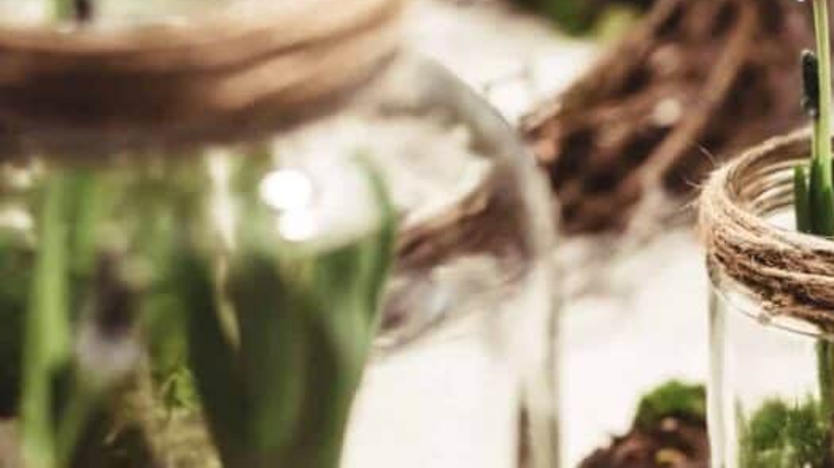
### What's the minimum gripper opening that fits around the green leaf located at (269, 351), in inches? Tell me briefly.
The width of the green leaf located at (269, 351) is 0.6 in.

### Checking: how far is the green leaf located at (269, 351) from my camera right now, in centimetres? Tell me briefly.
The estimated depth of the green leaf located at (269, 351) from the camera is 73.7 cm.

